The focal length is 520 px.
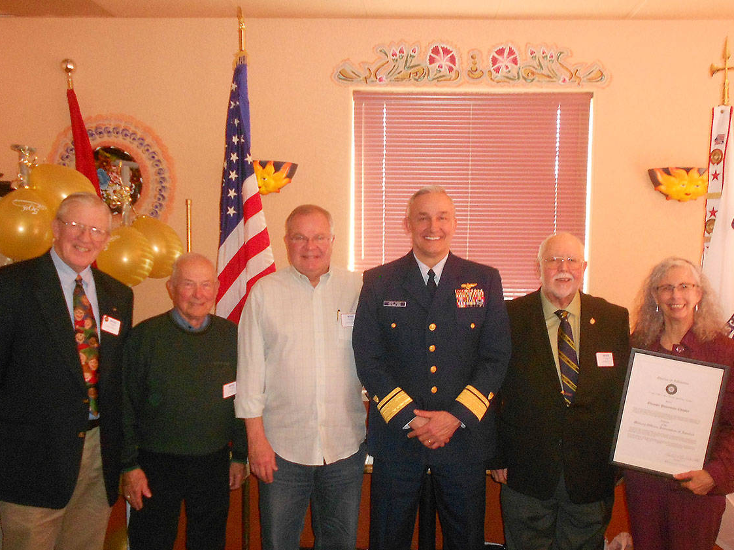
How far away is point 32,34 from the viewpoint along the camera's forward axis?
163 inches

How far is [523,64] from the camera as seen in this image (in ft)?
13.0

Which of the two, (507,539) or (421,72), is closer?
(507,539)

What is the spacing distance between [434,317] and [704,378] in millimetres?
1008

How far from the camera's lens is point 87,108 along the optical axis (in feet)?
13.6

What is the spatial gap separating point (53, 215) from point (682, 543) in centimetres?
320

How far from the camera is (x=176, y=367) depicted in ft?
6.82

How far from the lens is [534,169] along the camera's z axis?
161 inches

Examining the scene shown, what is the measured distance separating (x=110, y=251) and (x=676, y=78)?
4185 mm

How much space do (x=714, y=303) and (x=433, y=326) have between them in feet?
3.58

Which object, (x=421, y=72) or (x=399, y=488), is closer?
(x=399, y=488)

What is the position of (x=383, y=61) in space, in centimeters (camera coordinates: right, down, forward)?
(13, -165, 401)

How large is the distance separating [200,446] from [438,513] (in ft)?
3.23

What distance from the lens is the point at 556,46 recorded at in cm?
393

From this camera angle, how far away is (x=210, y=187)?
4156 mm

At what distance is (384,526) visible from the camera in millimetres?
2025

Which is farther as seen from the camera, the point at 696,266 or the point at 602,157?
the point at 602,157

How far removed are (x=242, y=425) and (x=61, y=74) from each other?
352 centimetres

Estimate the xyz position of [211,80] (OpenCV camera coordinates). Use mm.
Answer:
(-1222, -1529, 4089)

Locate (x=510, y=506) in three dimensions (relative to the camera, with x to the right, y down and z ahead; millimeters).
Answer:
(581, 936, 2087)

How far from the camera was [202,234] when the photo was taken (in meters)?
4.17
